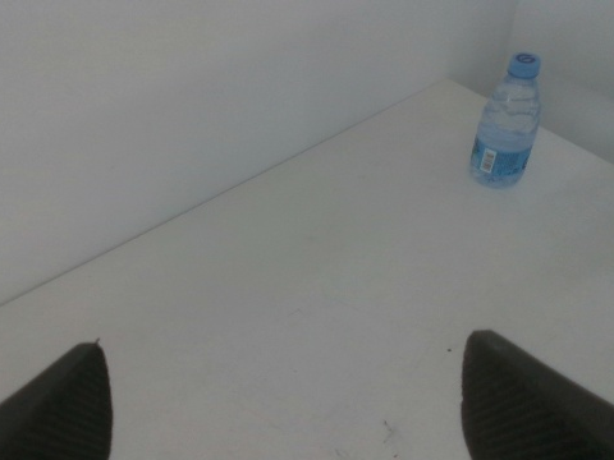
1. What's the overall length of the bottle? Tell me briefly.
Maybe 15.7 cm.
